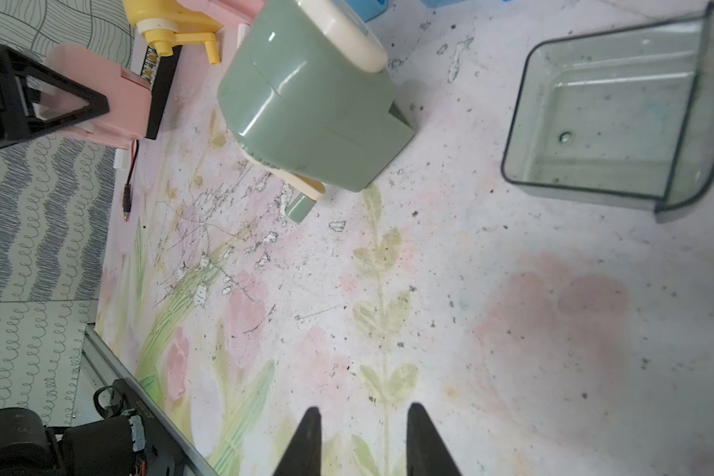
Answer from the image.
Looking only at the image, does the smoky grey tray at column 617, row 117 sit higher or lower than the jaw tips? higher
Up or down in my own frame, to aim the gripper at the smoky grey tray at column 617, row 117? up
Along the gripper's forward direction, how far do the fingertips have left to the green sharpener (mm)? 82
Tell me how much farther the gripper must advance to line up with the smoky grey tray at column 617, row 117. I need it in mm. 70
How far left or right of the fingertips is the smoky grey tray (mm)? right by 98
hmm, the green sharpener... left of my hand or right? left
